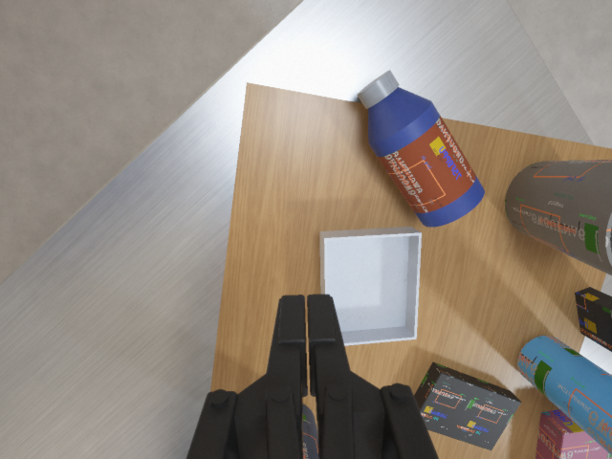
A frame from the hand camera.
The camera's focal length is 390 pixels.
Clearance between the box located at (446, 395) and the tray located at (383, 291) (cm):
5.0 cm
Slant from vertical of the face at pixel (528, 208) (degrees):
4°
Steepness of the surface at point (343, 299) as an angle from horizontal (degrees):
0°
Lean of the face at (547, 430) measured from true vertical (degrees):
0°
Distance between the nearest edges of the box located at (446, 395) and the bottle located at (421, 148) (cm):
15.3 cm
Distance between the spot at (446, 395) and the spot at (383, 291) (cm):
12.5 cm
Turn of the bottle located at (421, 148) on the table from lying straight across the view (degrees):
53°
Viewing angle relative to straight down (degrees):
15°
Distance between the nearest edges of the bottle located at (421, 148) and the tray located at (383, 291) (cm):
0.7 cm
